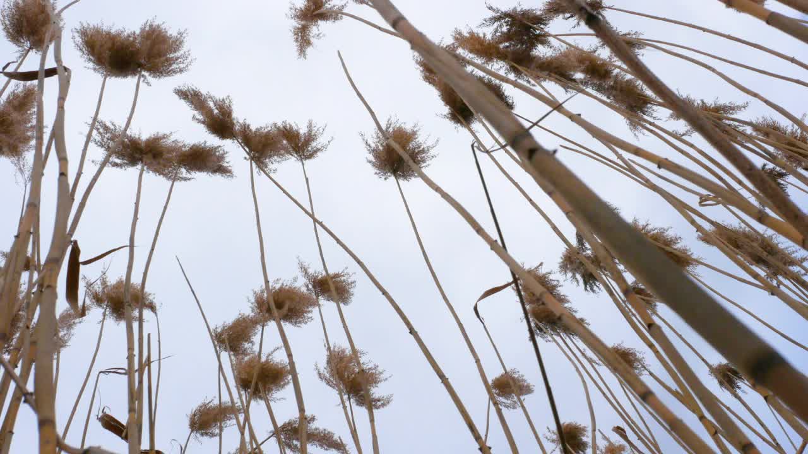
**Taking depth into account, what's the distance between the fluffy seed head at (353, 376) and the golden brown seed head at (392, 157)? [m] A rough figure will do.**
0.6

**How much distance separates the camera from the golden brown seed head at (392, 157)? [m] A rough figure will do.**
1.6

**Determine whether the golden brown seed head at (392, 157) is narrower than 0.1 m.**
Nope

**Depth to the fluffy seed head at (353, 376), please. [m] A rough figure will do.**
1.8

